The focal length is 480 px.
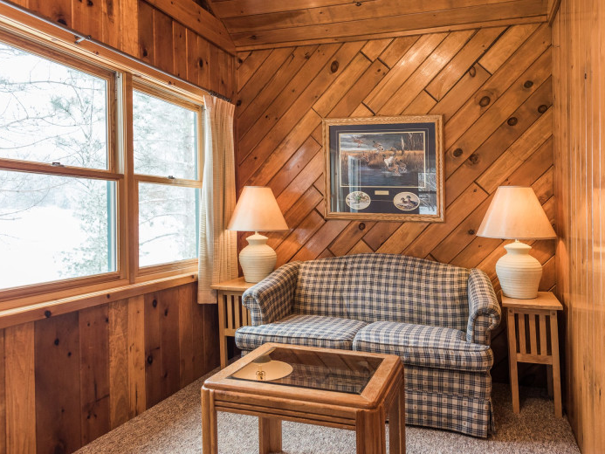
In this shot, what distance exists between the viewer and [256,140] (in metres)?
3.69

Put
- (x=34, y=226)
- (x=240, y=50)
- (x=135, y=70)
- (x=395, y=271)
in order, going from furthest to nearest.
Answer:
(x=240, y=50)
(x=395, y=271)
(x=135, y=70)
(x=34, y=226)

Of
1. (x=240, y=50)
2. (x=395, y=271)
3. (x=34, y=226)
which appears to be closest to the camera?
(x=34, y=226)

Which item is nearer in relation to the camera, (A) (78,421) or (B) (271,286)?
(A) (78,421)

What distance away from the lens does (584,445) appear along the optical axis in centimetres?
212

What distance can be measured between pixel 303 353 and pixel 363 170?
5.36ft

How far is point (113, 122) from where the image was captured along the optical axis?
2.59m

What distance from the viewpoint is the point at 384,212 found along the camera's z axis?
3.37m

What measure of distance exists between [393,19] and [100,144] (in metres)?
2.05

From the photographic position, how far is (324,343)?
101 inches

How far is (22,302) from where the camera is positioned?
79.6 inches

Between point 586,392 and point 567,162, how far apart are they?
1181 mm

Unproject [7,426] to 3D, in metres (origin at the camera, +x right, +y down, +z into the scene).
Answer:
(-1.19, 0.80, 1.92)

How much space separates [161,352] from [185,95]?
1648 millimetres

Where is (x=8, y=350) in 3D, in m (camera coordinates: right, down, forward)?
(-1.19, 0.50, 1.92)

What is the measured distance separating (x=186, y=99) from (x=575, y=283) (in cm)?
254

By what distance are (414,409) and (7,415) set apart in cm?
187

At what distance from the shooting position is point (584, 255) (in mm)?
2136

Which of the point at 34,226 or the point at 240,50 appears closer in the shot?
the point at 34,226

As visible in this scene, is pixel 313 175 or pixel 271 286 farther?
pixel 313 175

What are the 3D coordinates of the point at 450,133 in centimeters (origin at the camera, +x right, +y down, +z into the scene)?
(99, -63, 324)

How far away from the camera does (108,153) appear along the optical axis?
256cm

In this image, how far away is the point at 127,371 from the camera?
8.49ft
